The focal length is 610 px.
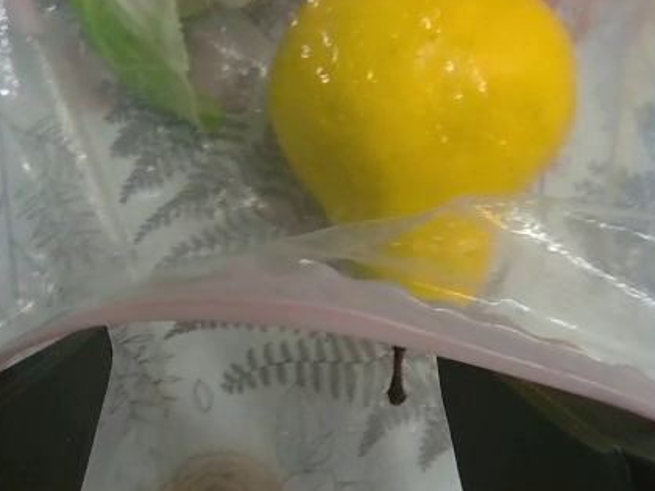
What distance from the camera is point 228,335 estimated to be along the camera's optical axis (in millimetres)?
179

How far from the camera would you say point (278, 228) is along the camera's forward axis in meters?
0.189

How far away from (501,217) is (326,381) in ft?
0.254

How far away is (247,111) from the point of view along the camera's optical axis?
0.638 ft

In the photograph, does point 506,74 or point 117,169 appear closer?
point 506,74

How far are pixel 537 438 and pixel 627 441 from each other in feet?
0.051

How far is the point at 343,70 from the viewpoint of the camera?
14.7cm

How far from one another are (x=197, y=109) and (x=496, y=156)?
0.091m

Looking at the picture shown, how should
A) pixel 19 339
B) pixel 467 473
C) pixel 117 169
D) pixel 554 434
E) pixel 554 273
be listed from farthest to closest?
pixel 554 273 → pixel 117 169 → pixel 19 339 → pixel 467 473 → pixel 554 434

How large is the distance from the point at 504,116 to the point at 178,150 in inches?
3.76

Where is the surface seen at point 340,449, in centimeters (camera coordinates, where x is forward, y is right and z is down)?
(17.9, 0.4, 6.0)

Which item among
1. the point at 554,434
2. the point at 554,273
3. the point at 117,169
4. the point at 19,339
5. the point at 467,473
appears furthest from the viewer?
the point at 554,273

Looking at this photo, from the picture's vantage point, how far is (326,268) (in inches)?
6.93

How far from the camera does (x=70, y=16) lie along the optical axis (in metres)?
0.189

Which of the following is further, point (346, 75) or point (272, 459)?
point (272, 459)

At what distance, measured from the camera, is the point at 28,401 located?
0.322 ft

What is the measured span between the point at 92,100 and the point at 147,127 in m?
0.019

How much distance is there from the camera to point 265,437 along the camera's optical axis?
0.577 ft

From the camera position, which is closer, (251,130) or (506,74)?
(506,74)

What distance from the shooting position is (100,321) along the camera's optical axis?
0.541 ft

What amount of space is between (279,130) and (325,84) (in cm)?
2.1

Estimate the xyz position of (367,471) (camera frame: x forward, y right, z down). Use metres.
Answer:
(0.180, 0.012, 0.067)

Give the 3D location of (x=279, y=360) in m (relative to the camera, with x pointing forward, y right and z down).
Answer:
(0.181, -0.014, 0.034)
